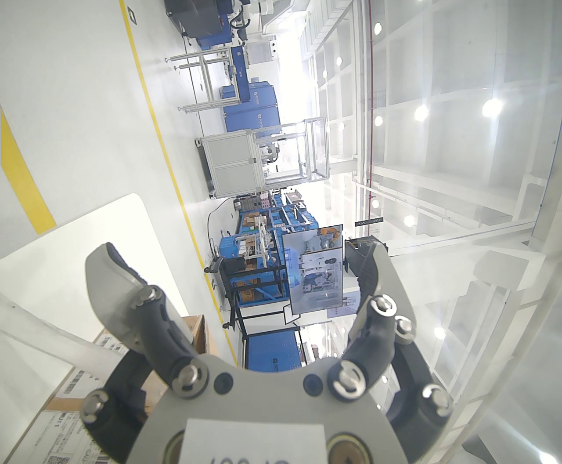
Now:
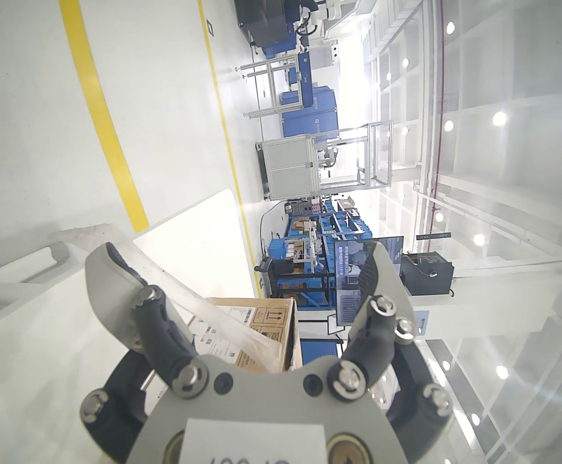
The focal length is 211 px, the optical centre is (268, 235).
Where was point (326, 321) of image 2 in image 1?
[283, 312]
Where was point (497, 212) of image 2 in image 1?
[421, 196]
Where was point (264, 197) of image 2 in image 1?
[209, 195]
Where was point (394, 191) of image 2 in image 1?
[336, 183]
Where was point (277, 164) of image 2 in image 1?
[220, 161]
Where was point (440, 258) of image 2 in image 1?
[376, 240]
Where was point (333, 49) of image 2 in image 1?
[272, 44]
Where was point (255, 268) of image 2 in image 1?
[205, 269]
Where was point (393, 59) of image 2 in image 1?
[328, 58]
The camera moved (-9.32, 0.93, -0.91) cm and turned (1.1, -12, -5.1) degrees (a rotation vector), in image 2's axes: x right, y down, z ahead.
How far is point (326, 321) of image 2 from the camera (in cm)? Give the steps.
Match in image 1: (283, 312)
Lens distortion: small
Corrected for the turn = (283, 312) rotated by (-1.1, 12, 5.1) degrees = (321, 322)
Parallax in x = 321 - 326 = -5 px, too small to triangulate
Depth by eye ~ 352.1 cm
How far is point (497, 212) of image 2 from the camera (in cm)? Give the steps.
Match in image 1: (421, 196)
Lens distortion: too large to triangulate
Depth by eye ~ 452.7 cm
